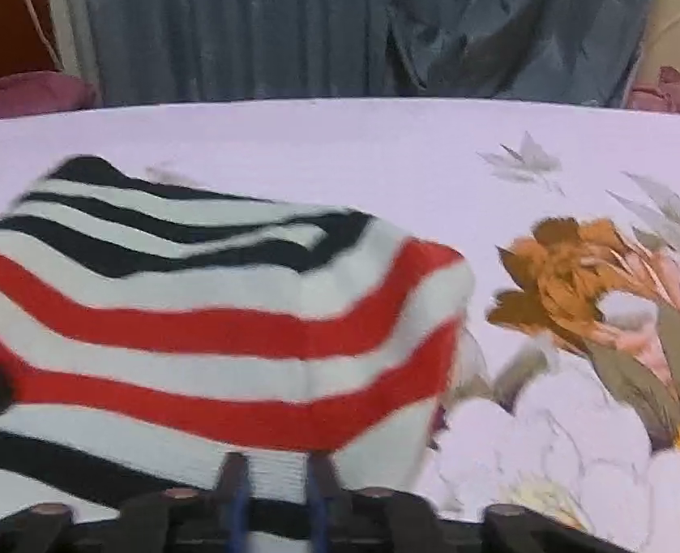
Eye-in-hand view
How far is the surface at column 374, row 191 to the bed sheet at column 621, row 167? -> 172 mm
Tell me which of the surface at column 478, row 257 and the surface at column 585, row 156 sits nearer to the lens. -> the surface at column 478, row 257
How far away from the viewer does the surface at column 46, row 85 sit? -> 1484 mm
